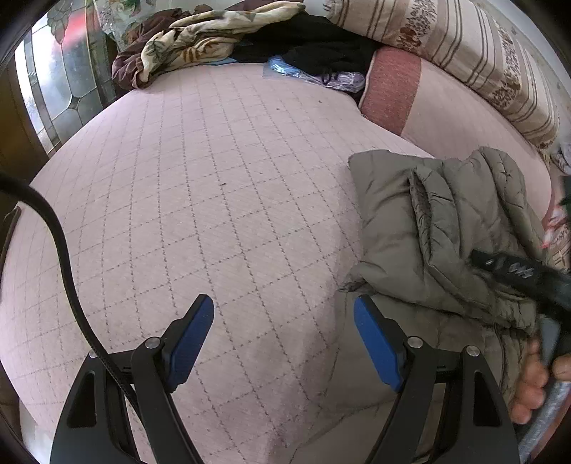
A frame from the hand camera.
Please identify which of point (263, 393) and point (133, 207) is nearest the camera. Tell me briefly. The nearer to the camera, of point (263, 393) and point (133, 207), is point (263, 393).
I'd like the distance from the camera to point (269, 174). Tell me briefly. Point (269, 174) appears at a camera distance of 25.2 centimeters.
Along the viewing direction, how far away is point (279, 231)? Tell me briefly. The z-distance from the camera to point (279, 231) is 21.4 centimeters.
Point (418, 294) is how far from the camera? Tell me briefly. Looking through the camera, point (418, 294) is about 16.0 centimeters away.
Estimate how far from the lens point (186, 85) is. Tell me briefly. The camera is separated from point (186, 85) by 35.2 centimeters.
20 centimeters: is point (244, 86) farther than that from the camera? Yes
Any idea how far point (263, 393) is from point (279, 231)? Tell me briefly. The 3D distance between point (263, 393) and point (279, 231) comes to 14.7 centimeters.
